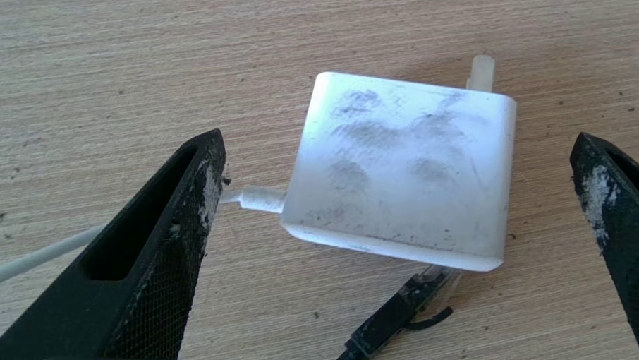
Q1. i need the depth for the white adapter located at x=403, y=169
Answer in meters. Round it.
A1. 0.12 meters

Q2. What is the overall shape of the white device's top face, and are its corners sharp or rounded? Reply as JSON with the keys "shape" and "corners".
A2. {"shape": "square-like", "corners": "rounded"}

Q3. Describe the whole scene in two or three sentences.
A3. A smudged white plastic device, which looks like a power adapter or hub, lies on a light wood-grain surface with a white cable coming out of its left side. A black connector with a cable sits just below it, and a white piece sticks out behind it. Two black gripper fingers with worn, pale patches reach in from the left and right edges.

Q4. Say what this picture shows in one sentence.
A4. A gripper's two black fingers are on either side of a scuffed white plastic device with cables, lying on a wood-grain surface.

